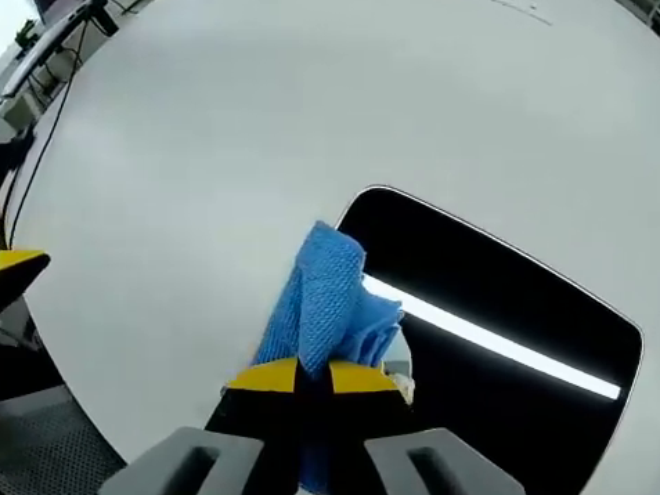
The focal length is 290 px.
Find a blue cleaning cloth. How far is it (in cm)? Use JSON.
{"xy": [325, 318], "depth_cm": 9.9}
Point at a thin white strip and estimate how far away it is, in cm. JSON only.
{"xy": [436, 315], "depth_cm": 12.4}
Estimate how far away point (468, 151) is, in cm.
15.7
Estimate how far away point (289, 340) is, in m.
0.108
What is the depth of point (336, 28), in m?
0.235
